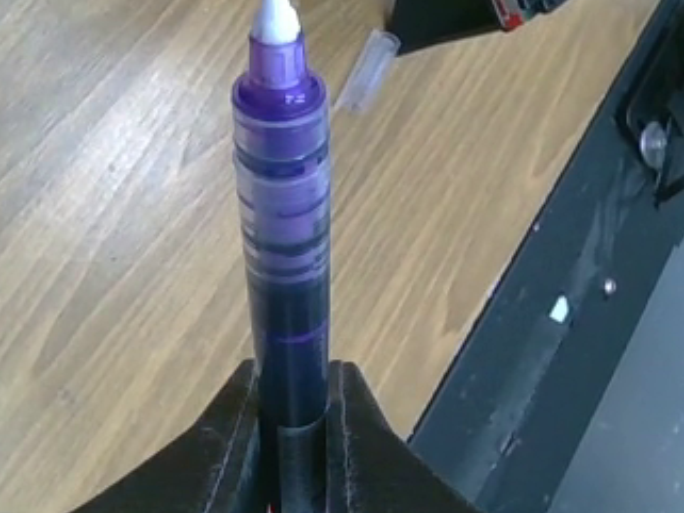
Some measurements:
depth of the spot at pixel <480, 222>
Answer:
44.9 centimeters.
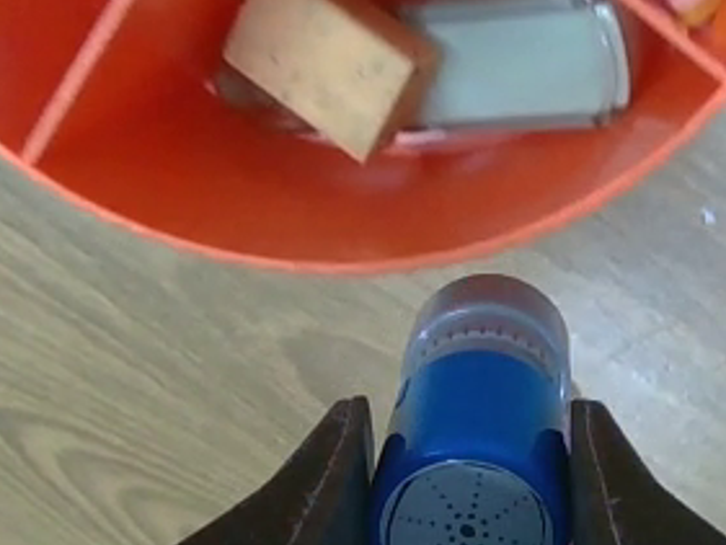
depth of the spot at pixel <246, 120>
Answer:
20.9 centimeters.
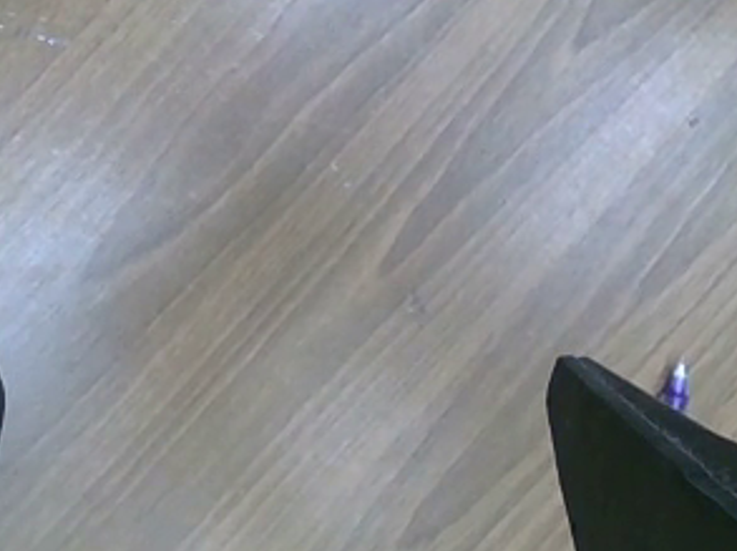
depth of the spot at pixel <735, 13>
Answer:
34.0 centimeters.
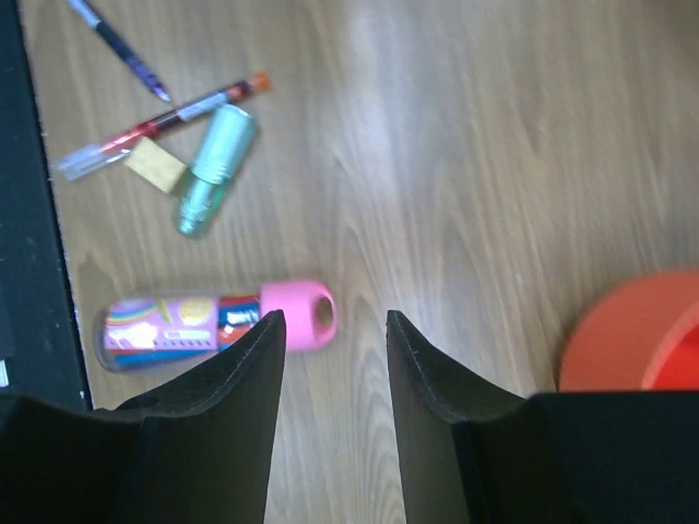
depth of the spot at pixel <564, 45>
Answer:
27.7 centimeters.
